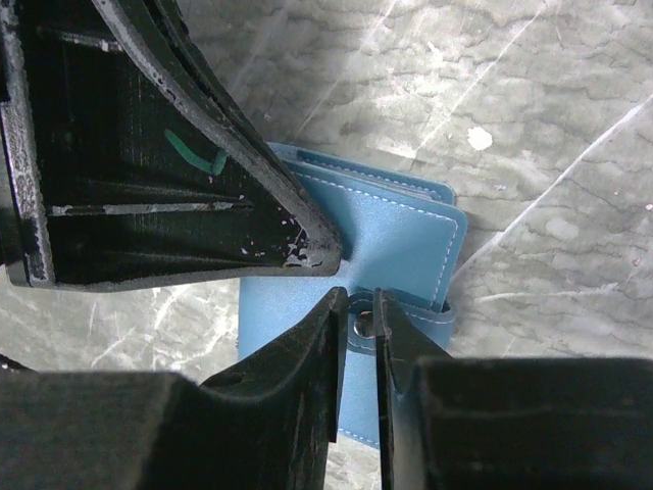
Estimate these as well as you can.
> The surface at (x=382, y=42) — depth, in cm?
13.7cm
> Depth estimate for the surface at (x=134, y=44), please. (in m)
0.098m
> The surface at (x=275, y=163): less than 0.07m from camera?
no
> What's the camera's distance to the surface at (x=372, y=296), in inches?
5.9in
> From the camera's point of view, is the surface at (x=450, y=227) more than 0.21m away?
no
